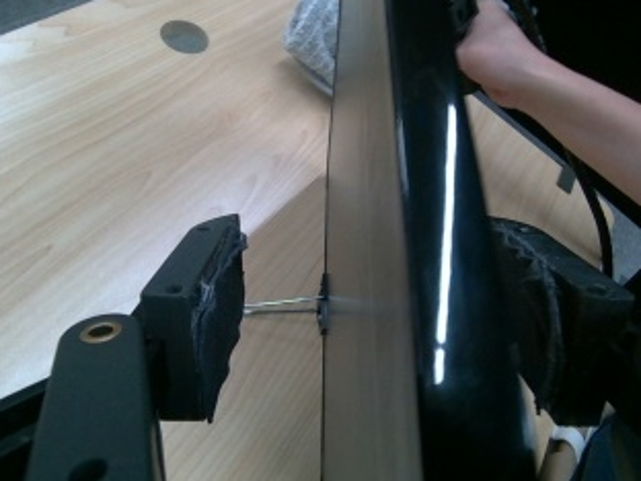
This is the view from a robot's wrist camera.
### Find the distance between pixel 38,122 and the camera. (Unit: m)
0.364 meters

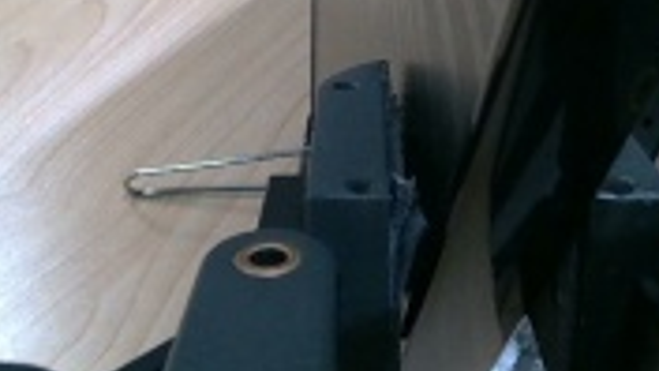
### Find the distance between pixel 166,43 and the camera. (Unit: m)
0.357 meters

